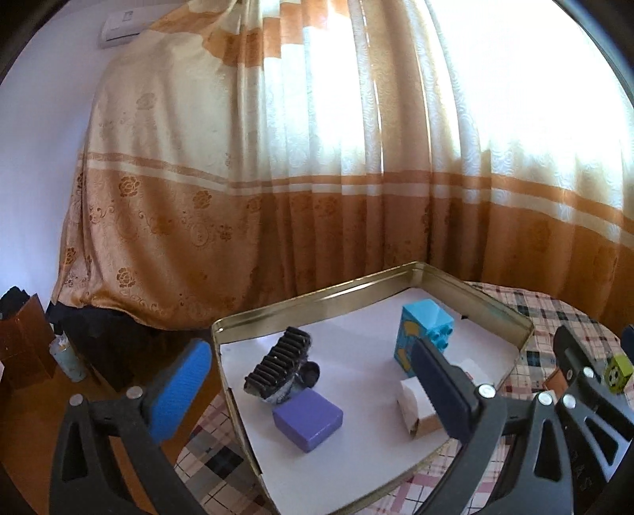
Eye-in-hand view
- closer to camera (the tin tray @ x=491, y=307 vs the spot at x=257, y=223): tin tray @ x=491, y=307
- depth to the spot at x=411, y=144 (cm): 49.3
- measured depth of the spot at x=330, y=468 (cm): 12.5
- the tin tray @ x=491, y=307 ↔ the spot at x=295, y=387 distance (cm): 23.9
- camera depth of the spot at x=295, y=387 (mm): 181
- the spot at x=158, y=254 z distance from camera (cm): 79.5
